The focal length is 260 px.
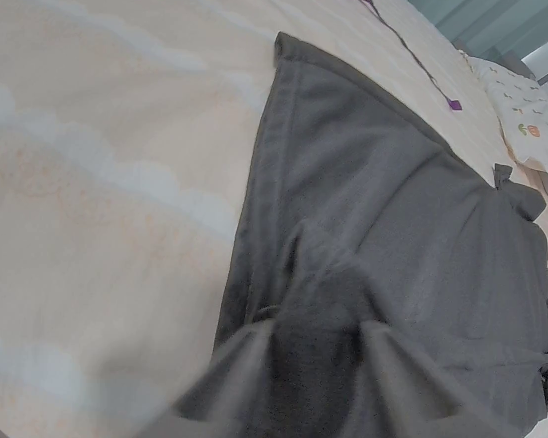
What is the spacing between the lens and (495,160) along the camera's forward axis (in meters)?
0.394

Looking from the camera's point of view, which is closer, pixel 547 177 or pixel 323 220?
pixel 323 220

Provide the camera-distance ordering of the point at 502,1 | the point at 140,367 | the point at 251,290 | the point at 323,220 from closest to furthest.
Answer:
the point at 140,367
the point at 251,290
the point at 323,220
the point at 502,1

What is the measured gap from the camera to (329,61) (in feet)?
0.568

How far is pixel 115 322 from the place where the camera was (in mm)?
81

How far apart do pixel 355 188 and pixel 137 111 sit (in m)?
0.122

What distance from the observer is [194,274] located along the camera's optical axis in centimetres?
9.9

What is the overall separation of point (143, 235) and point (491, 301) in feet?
0.902

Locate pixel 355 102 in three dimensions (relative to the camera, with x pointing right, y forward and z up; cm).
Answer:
(6.1, 17.8, 8.9)

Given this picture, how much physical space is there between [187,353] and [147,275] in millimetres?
31

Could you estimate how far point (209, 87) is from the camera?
130 millimetres

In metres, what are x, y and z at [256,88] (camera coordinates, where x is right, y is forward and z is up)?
(-0.012, 0.144, 0.077)

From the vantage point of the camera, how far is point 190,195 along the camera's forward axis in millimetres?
108

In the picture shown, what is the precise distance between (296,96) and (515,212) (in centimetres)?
43.9

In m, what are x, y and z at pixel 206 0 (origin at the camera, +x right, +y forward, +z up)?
(-0.058, 0.158, 0.165)

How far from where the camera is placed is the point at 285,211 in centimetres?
12.2

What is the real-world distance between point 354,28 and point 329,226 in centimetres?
29.6

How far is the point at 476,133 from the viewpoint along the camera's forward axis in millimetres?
388

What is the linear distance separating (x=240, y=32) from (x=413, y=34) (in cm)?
54.5

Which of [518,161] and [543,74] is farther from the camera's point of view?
[543,74]

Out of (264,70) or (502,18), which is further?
(502,18)

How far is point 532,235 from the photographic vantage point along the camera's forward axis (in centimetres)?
33.6

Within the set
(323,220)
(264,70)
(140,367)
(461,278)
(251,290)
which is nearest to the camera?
(140,367)
